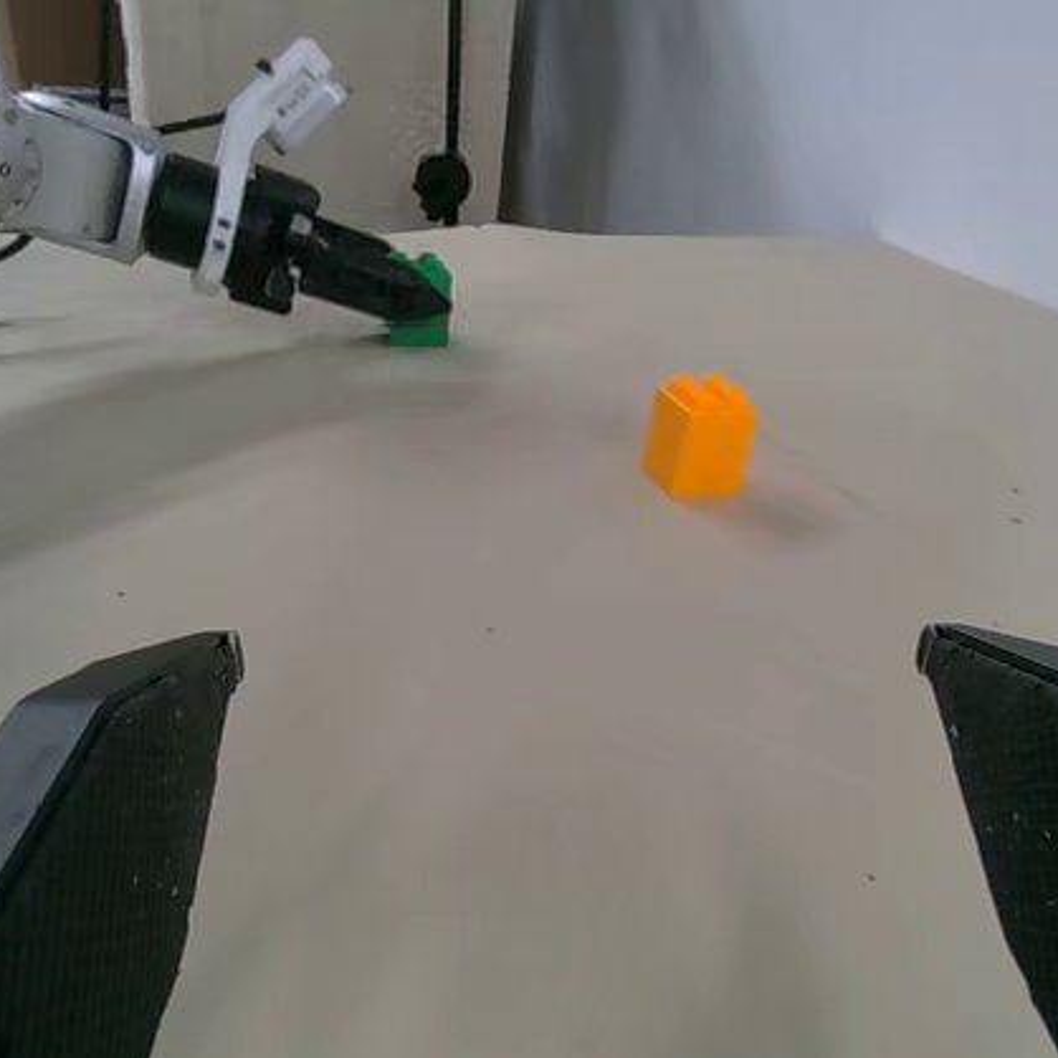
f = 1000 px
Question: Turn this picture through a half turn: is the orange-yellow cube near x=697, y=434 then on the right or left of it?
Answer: left

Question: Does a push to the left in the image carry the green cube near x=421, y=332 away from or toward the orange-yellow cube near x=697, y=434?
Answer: away from

